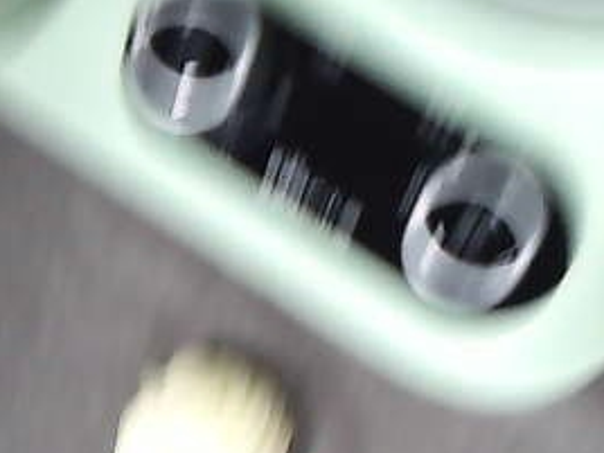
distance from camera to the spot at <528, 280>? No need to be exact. 26 centimetres
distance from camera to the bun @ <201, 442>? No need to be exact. 31 centimetres
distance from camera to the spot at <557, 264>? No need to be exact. 26 centimetres
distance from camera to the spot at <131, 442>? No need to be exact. 32 centimetres
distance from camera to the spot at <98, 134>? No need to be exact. 29 centimetres
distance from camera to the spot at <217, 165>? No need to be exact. 28 centimetres
